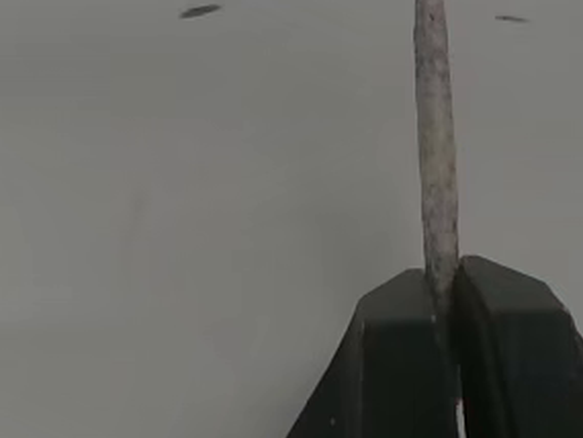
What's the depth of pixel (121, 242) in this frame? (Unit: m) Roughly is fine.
0.13 m

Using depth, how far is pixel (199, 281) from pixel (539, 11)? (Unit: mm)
87 mm

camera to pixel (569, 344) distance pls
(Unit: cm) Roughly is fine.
7 cm

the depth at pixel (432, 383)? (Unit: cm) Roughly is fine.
7 cm

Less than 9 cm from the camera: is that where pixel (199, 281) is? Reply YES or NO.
NO

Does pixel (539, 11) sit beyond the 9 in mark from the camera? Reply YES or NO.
NO

